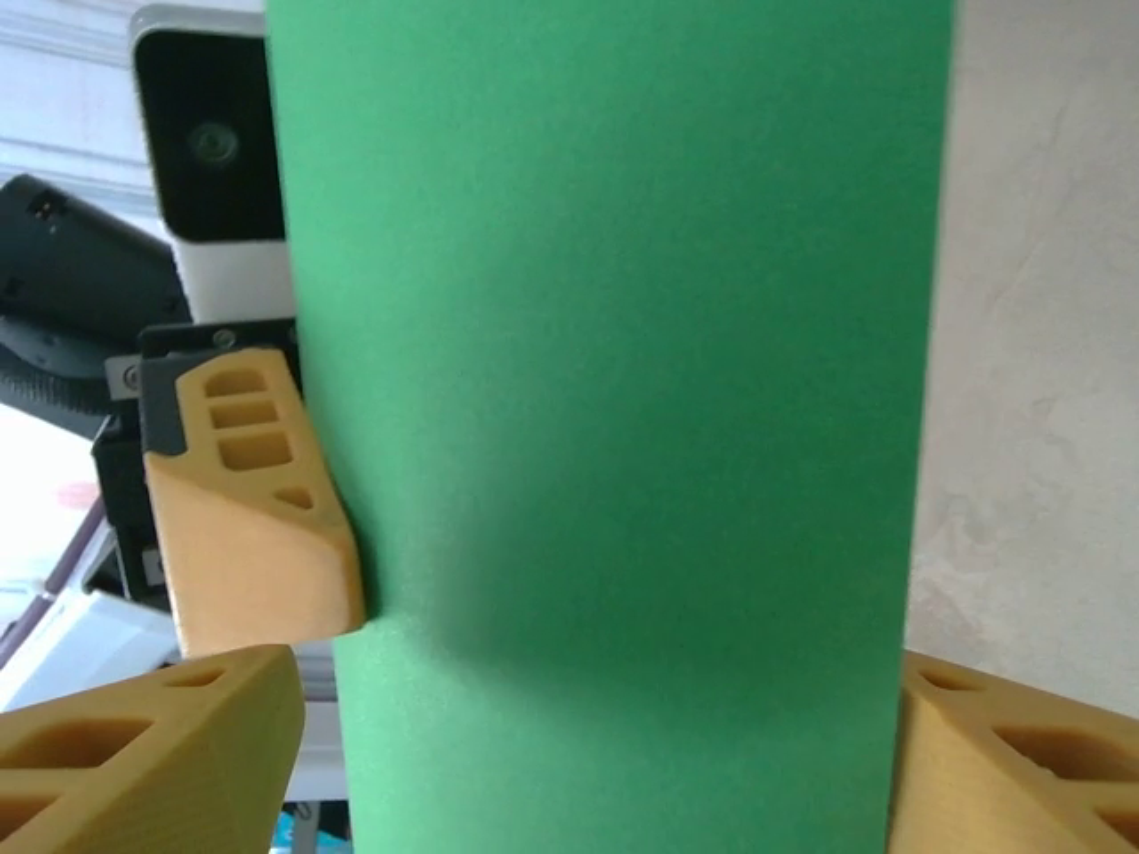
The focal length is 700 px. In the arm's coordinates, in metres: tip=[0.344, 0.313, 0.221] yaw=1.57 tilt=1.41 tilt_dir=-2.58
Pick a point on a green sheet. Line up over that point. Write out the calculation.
Green sheet: pixel (614, 241)
Where the gripper would land: (570, 675)
Error right in the picture: about 0.048 m
Error up in the picture: about 0.031 m
Picture right, in the arm's axes = (cos(yaw), sin(yaw)) = (cos(1.57), sin(1.57)) = (0.001, 1.000)
Picture up, in the arm's axes = (-sin(yaw), cos(yaw)) = (-1.000, 0.001)
Move = error right * picture right + error up * picture up = 0.048 * (0.001, 1.000) + 0.031 * (-1.000, 0.001) = (-0.031, 0.048) m
Goal = tip + move = (0.344, 0.313) + (-0.031, 0.048) = (0.313, 0.361) m
Length of the move = sqrt((-0.031)^2 + 0.048^2) = 0.057 m
Lined up before moving (within 0.02 m)? 0.057 >= 0.02, so no
